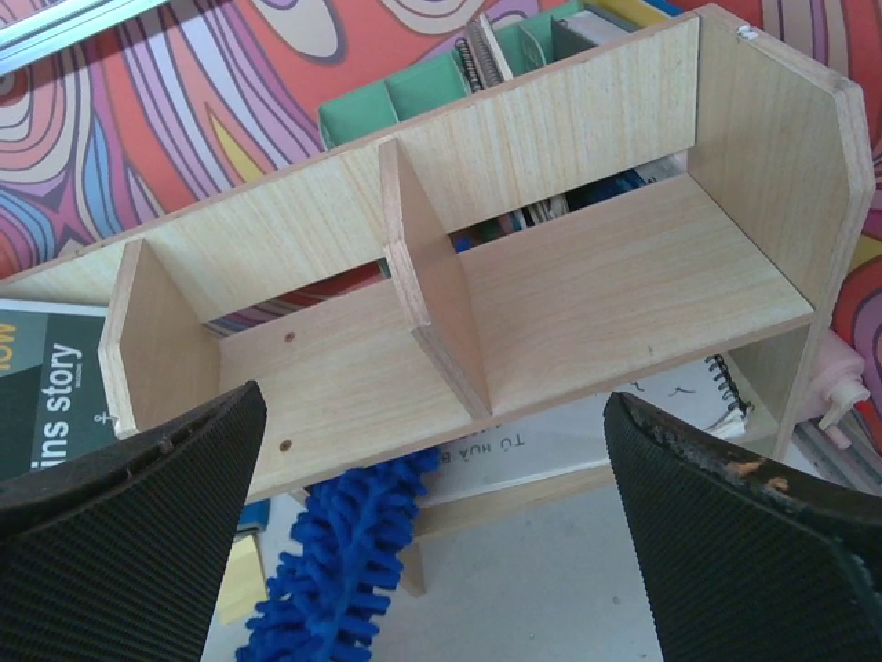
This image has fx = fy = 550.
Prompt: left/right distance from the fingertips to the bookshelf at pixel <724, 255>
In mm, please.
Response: Probably 174 mm to the right.

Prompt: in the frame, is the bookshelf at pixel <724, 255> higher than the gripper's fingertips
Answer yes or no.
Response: Yes.

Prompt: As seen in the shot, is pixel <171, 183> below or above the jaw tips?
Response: Pixel <171, 183> appears above the jaw tips in the shot.

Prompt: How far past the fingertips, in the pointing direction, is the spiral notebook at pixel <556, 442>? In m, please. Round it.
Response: Still 0.12 m.

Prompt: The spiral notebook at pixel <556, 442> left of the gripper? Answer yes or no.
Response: no

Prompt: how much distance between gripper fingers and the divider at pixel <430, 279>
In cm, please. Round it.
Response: Looks like 14 cm.

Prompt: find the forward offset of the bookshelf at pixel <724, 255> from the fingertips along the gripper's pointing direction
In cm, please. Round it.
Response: Approximately 17 cm.

